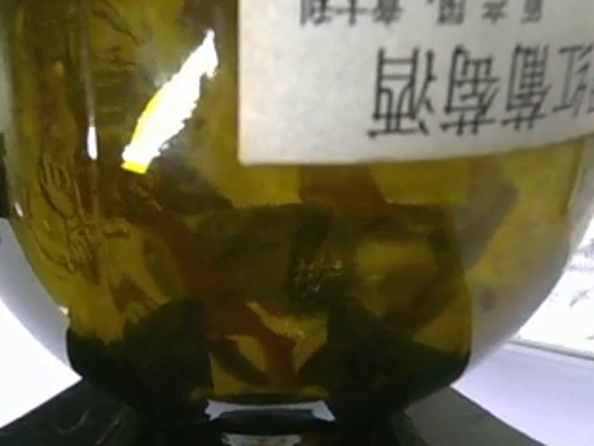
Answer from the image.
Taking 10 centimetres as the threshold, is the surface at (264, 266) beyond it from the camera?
No
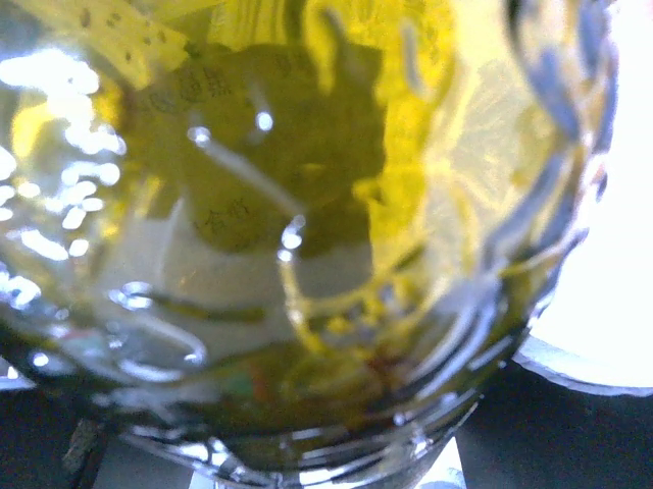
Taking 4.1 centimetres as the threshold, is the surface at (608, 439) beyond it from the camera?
No
